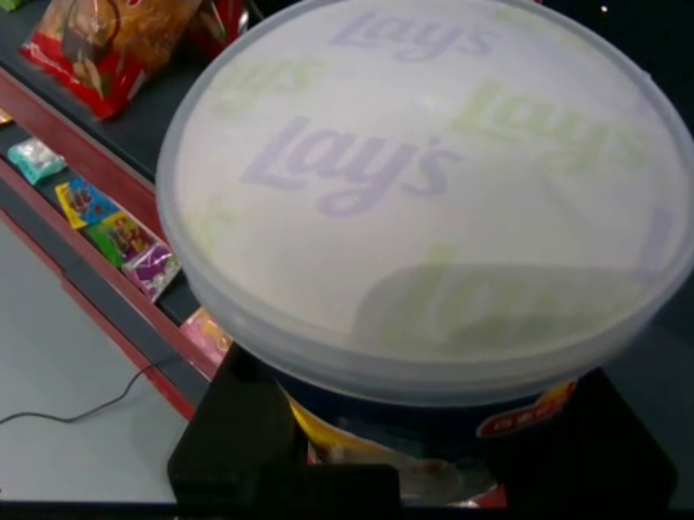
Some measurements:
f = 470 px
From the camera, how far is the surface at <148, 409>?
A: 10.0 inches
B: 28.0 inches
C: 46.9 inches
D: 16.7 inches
C: 46.9 inches
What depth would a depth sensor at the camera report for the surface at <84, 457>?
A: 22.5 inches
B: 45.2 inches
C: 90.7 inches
B: 45.2 inches
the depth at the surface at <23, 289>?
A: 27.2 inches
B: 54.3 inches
B: 54.3 inches
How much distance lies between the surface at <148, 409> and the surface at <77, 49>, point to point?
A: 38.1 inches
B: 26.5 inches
A: 38.1 inches
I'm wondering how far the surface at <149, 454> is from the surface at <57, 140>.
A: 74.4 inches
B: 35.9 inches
B: 35.9 inches
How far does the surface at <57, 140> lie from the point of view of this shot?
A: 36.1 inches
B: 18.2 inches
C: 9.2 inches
B: 18.2 inches
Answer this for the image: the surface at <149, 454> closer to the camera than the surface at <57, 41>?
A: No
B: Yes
A: No
